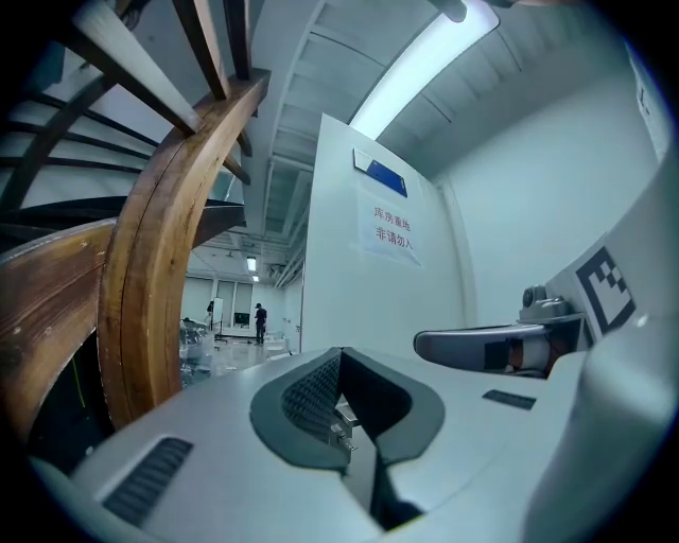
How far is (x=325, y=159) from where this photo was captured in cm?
43.4

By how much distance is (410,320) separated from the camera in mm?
489

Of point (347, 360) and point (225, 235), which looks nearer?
point (347, 360)

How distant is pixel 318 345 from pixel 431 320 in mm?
462

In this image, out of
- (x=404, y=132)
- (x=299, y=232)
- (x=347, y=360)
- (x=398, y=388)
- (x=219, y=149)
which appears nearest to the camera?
(x=398, y=388)

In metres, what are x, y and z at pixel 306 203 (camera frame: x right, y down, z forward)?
(-0.365, -0.742, 1.642)

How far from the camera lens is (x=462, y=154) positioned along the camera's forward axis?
2.494 ft

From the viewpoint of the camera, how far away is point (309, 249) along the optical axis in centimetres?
35.6

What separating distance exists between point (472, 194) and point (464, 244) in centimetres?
31.0

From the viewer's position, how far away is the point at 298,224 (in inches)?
79.56

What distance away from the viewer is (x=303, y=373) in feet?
0.240

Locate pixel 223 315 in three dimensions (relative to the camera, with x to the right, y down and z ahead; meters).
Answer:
(-2.955, 1.128, 3.472)

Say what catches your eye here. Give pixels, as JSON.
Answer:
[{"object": "small notched silver key", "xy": [343, 436]}]

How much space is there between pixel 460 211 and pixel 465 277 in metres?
0.398

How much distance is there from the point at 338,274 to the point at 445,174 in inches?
43.47

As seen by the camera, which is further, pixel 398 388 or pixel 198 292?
pixel 198 292

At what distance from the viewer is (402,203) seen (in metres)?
0.598

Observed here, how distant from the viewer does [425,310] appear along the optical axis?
0.548 metres
